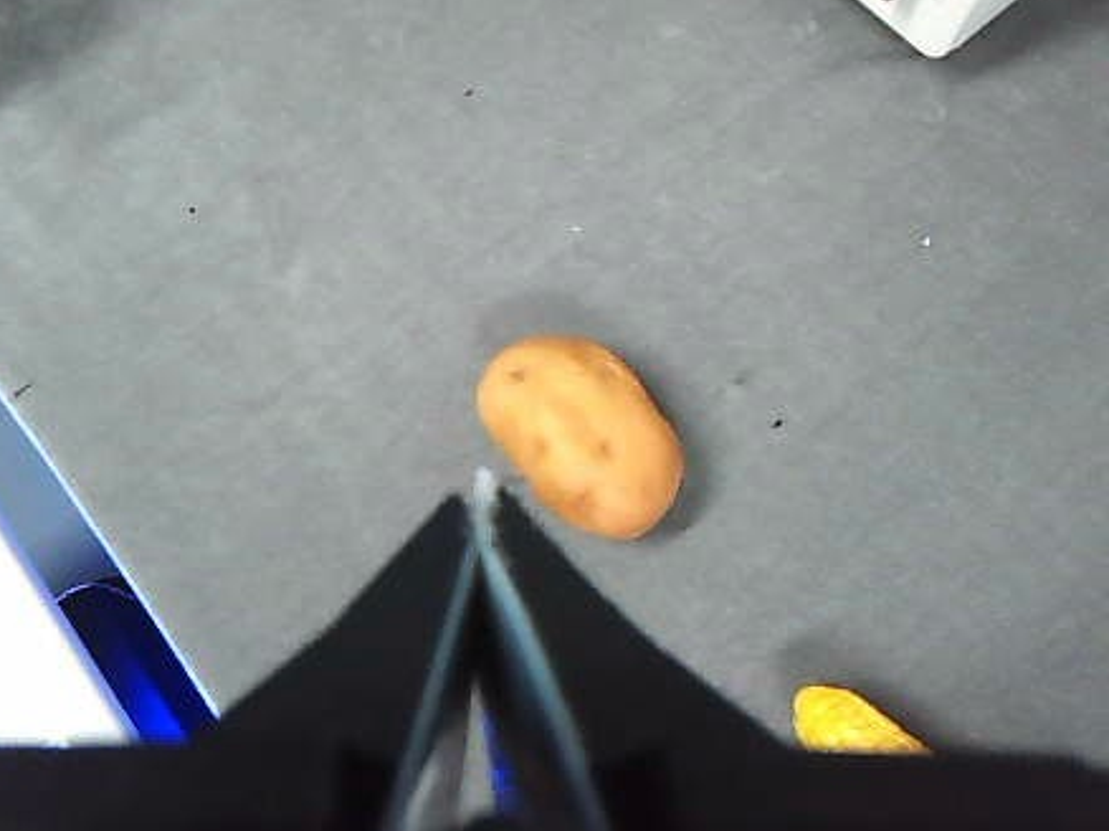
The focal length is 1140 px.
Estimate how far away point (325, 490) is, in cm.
48.2
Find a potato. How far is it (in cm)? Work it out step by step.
Pixel: (573, 416)
Edges: (517, 342), (653, 526)
Span in pixels = √((653 − 517)² + (526 − 342)²) = 229 px
True span ≈ 8.9 cm
Depth = focal length × true span ÷ span in pixels = 1140 × 8.9 ÷ 229 = 44.3 cm
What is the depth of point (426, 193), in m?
0.535
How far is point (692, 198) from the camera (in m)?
0.533
